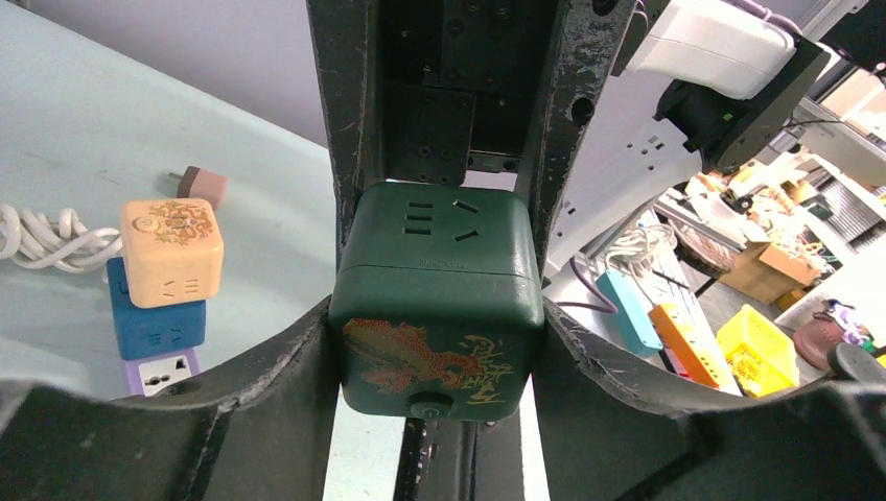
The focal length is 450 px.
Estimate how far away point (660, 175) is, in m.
0.437
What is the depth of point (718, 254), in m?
1.584
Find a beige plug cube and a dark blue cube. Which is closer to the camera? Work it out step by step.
Beige plug cube: pixel (173, 245), depth ≈ 29.8 cm
Dark blue cube: pixel (164, 329), depth ≈ 34.2 cm
Depths: 29.8 < 34.2
Answer: beige plug cube
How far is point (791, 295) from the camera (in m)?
3.056
